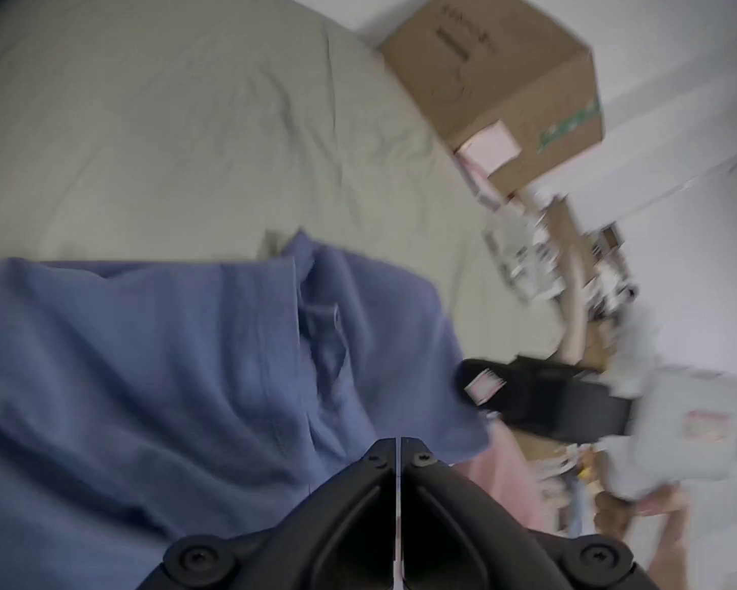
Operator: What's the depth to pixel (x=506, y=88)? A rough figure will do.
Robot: Approx. 22 in.
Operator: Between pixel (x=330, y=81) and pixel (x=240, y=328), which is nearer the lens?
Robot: Pixel (x=240, y=328).
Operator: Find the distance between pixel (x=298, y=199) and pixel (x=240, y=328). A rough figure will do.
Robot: Approx. 5 in.
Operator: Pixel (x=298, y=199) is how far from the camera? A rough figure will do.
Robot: Approx. 9 in.
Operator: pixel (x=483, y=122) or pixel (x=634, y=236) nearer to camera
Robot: Pixel (x=483, y=122).
